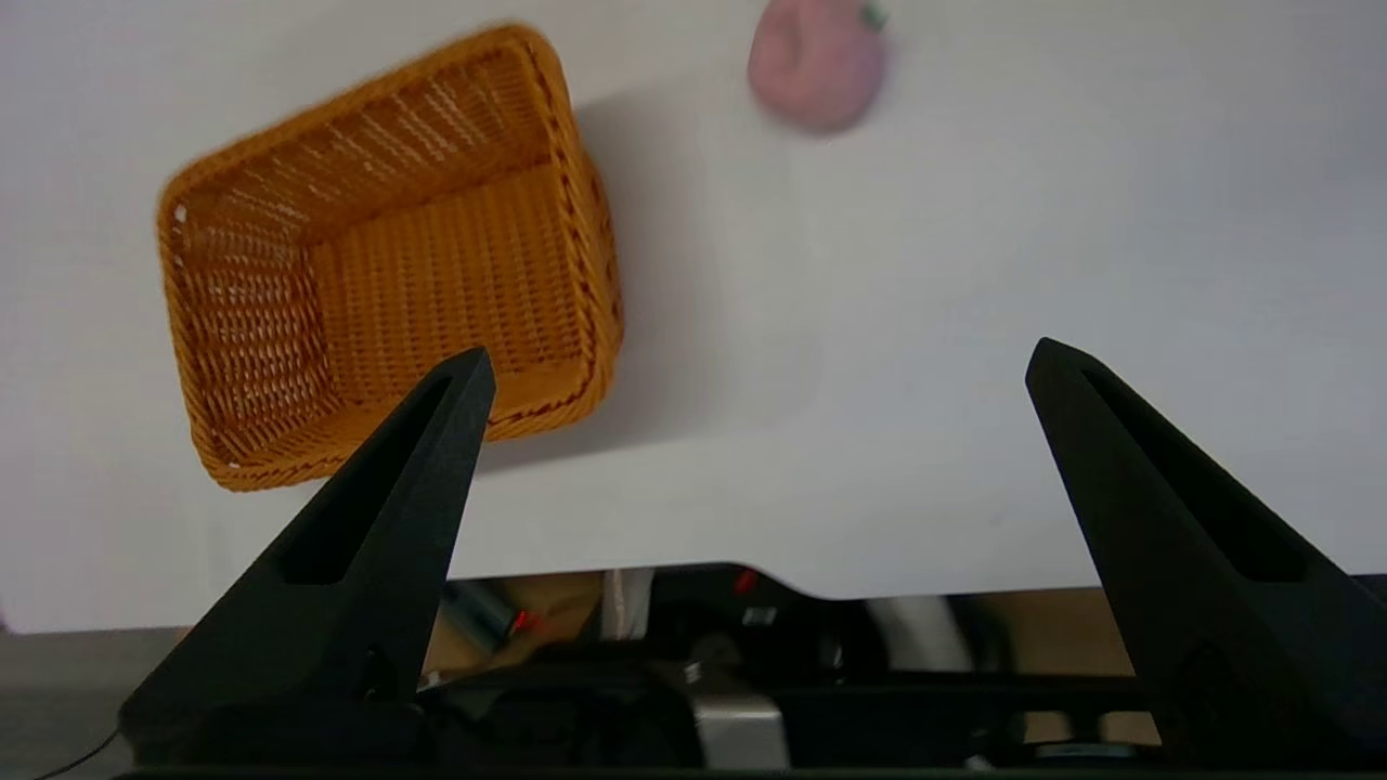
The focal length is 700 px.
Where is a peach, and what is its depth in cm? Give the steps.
Pixel: (818, 60)
Endpoints: (747, 68), (885, 68)
Apparent span = 885 − 747 = 138 px
Actual span ≈ 7.3 cm
Depth = focal length × actual span ÷ apparent span = 700 × 7.3 ÷ 138 = 37.0 cm
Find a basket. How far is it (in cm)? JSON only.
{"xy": [401, 261], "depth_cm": 48.4}
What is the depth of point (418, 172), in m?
0.446
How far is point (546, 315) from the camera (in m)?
0.442
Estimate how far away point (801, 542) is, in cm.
39.2
